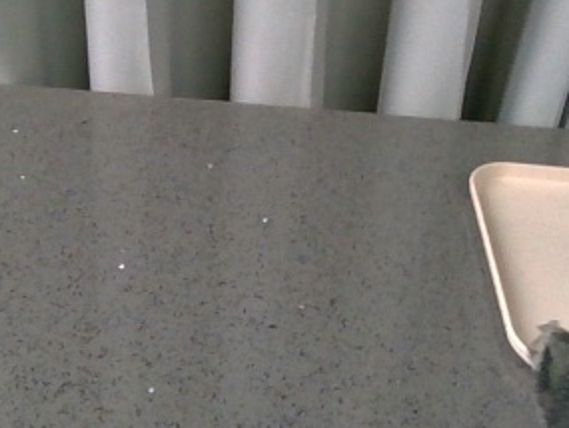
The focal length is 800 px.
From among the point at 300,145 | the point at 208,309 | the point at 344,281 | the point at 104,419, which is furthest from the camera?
the point at 300,145

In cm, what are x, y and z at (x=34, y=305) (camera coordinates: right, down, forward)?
(-14.7, 5.4, 45.7)

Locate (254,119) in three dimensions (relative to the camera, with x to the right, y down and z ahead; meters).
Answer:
(-0.027, -0.082, 0.685)

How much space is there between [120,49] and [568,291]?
1.320 ft

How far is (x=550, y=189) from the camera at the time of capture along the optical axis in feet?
2.043

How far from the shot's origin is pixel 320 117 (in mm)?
695

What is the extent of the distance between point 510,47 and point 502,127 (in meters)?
0.068

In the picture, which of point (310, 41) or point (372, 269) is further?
point (310, 41)

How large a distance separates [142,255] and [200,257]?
37 mm

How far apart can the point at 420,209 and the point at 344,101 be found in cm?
18.6

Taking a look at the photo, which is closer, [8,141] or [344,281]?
[344,281]

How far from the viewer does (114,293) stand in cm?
47.3

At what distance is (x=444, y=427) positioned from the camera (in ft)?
1.364

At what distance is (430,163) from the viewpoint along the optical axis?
645 millimetres

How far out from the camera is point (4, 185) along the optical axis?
56.2 cm

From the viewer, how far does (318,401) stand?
419mm

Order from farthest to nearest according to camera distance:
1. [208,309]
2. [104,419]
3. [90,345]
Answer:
[208,309] → [90,345] → [104,419]

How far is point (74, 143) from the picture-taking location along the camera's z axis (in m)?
0.622

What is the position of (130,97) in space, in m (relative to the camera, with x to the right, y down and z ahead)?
(-0.138, -0.105, 0.700)

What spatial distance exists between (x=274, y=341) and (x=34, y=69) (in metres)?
0.401

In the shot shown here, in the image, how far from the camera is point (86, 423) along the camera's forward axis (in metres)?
0.390

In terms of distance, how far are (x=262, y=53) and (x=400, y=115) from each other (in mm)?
135

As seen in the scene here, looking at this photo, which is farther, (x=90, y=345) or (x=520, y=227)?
(x=520, y=227)
